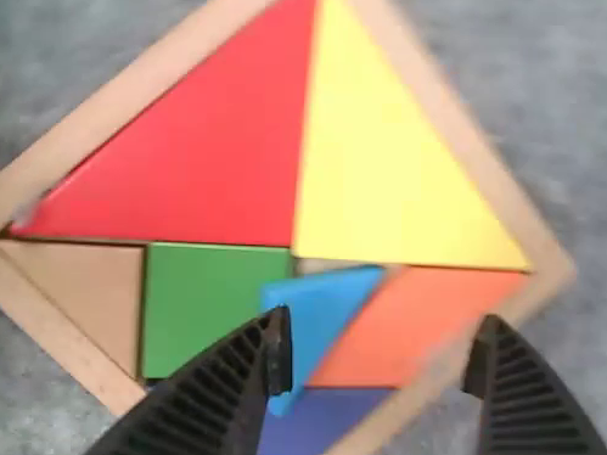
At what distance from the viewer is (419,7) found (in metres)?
0.15

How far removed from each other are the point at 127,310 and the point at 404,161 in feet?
0.26

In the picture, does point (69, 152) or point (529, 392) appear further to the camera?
point (69, 152)

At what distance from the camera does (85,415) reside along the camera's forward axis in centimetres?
15.2

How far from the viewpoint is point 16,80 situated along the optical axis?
139mm

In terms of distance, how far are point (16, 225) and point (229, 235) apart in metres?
0.05

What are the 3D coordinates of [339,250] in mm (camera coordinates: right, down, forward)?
(10, 6, 145)

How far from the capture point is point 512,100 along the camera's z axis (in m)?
0.16

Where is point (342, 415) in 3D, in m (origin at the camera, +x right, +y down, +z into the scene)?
(0.011, 0.053, 0.152)

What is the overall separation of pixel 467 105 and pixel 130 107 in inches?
3.54

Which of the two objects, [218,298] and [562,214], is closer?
[218,298]

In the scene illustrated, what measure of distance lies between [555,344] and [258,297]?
0.314 ft

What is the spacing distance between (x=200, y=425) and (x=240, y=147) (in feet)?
0.23

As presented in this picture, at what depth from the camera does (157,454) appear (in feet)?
0.28

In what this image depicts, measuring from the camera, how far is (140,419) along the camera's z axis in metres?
0.09

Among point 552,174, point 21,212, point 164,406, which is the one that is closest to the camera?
point 164,406

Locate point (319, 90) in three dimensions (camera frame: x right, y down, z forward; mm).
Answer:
(4, -34, 138)

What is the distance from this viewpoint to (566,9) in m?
0.15

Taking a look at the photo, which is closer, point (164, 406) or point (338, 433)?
point (164, 406)

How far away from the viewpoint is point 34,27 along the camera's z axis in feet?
0.45

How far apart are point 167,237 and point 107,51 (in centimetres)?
4.8

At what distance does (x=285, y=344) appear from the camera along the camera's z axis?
0.12 metres

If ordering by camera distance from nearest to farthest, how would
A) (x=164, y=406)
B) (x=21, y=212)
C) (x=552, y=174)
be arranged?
1. (x=164, y=406)
2. (x=21, y=212)
3. (x=552, y=174)
